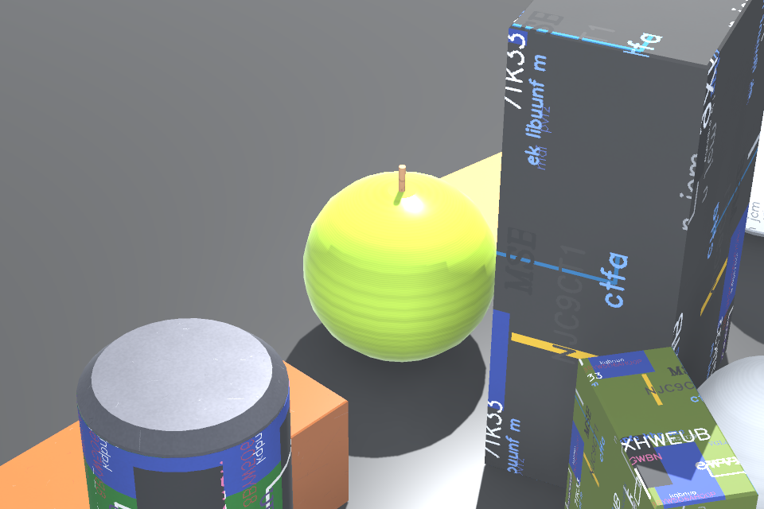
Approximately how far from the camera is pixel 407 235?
600 millimetres

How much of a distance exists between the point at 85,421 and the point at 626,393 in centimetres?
16.2

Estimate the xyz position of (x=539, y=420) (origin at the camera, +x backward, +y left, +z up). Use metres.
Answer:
(-0.570, -0.053, -0.056)

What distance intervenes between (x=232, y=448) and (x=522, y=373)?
0.18 meters

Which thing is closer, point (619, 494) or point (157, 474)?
point (157, 474)

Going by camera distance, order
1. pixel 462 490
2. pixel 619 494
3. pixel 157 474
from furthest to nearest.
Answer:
pixel 462 490, pixel 619 494, pixel 157 474

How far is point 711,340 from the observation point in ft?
1.99

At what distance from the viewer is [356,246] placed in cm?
60.2

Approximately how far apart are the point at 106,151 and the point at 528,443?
0.918 ft

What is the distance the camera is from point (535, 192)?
522mm

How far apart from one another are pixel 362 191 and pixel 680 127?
16.0 centimetres

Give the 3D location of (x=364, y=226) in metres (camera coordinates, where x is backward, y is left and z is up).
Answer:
(-0.604, 0.006, 0.010)

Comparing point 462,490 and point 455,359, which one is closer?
point 462,490

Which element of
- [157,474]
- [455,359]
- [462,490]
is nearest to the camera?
[157,474]

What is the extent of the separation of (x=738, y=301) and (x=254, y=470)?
0.32m

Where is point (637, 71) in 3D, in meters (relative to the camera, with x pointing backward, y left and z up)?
(-0.484, -0.073, 0.053)

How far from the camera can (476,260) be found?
60.9cm

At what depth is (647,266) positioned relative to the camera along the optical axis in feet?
1.70

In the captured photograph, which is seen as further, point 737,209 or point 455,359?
point 455,359

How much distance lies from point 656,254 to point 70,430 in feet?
0.63

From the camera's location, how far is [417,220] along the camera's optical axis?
23.73 inches

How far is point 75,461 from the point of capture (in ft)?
1.72

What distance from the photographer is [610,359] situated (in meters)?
0.50
